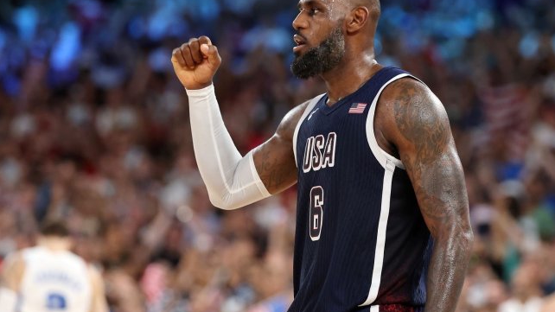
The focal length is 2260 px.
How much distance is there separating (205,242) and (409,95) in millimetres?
16714

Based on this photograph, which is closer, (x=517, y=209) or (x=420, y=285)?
(x=420, y=285)

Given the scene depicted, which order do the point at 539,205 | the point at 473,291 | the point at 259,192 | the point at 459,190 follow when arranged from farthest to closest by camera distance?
1. the point at 539,205
2. the point at 473,291
3. the point at 259,192
4. the point at 459,190

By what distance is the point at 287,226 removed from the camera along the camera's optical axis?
24.0 metres

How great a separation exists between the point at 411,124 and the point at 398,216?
406mm

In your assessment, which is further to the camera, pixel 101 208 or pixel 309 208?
pixel 101 208

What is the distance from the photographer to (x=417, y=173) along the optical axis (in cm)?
766

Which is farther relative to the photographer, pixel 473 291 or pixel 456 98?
pixel 456 98

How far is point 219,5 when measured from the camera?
33510 millimetres

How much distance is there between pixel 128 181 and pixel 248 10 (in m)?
6.74

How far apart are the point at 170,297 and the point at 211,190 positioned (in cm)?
1246

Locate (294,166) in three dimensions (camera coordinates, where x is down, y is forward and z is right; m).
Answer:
(0.04, 9.29, 0.07)

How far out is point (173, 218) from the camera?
25870mm

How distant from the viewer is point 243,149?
2760 centimetres

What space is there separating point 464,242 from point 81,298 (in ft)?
33.8

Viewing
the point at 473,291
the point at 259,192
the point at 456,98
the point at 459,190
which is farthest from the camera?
the point at 456,98

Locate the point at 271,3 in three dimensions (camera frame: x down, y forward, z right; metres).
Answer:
(-2.26, 33.44, -0.10)

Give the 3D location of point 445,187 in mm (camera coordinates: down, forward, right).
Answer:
(108, 7593, 565)

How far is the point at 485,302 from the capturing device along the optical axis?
64.8 feet

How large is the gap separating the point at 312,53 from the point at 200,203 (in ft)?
58.6

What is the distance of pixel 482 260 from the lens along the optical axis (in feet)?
73.8

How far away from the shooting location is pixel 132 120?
2983cm

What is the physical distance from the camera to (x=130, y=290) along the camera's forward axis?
20.7 m
